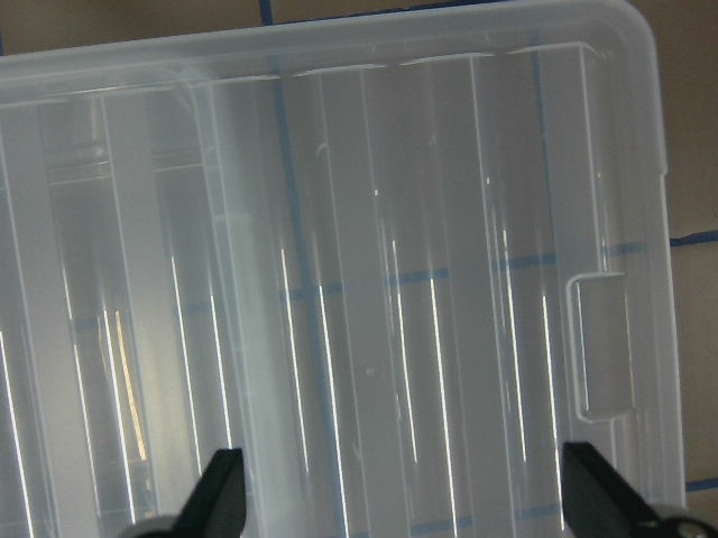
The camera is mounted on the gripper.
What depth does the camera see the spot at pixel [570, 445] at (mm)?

151 mm.

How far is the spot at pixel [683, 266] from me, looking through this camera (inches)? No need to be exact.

19 in.

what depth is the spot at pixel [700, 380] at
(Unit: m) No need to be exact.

0.50 m.

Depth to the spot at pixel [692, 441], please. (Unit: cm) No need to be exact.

50 cm.

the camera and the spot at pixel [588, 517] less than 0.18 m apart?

Yes.

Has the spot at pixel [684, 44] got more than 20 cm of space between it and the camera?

Yes.

